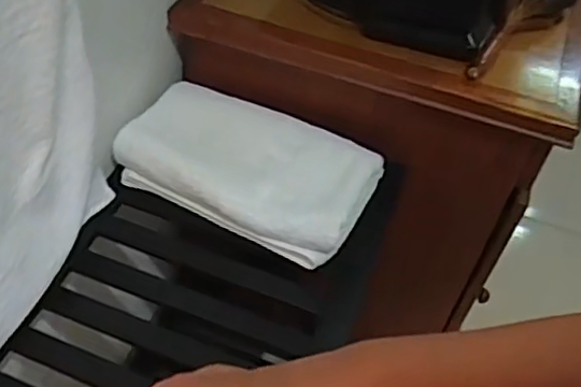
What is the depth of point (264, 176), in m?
0.919
